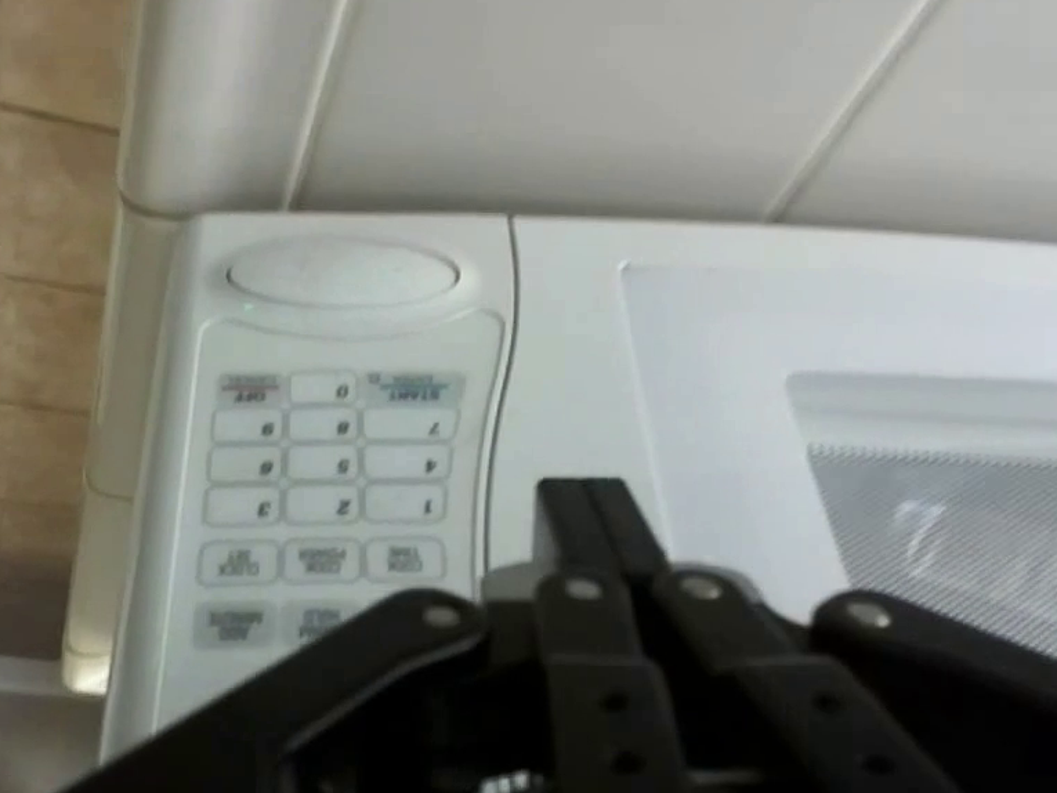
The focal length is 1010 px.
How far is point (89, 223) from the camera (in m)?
1.474
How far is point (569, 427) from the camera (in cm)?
25.6
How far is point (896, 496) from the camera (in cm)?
27.5
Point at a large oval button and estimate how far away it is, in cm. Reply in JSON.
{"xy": [344, 272], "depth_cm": 28.2}
